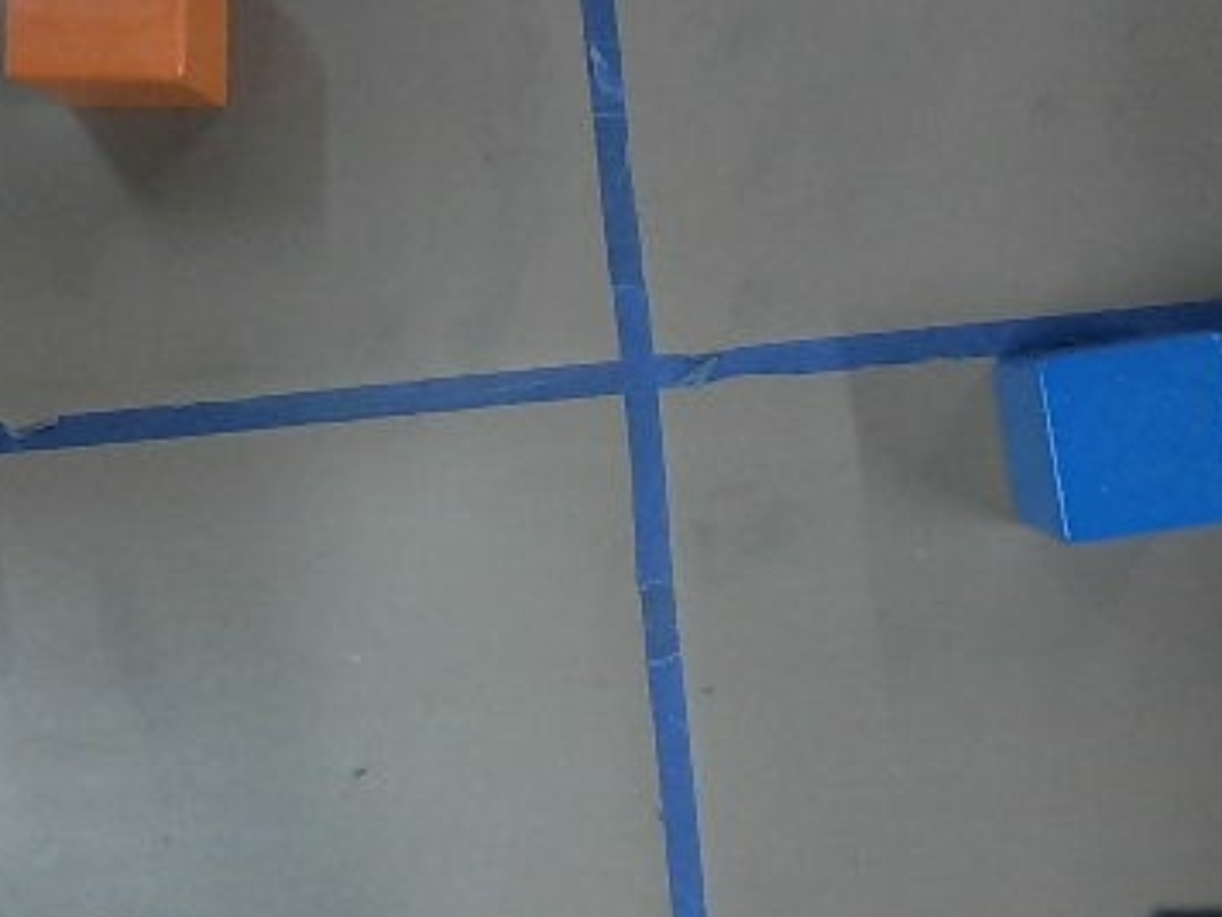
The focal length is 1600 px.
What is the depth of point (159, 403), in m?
0.477
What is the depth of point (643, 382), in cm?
46.9
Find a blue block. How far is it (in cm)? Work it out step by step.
Position in the image: (1124, 434)
Endpoints: (1110, 346), (1136, 533)
Size in the image = sqrt((1136 - 1110)**2 + (533 - 346)**2) = 189 px
Physical size ~ 4.9 cm
Distance from the camera = focal length * physical size / size in the image = 1600 * 4.9 / 189 = 41.5 cm
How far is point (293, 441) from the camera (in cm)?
47.5
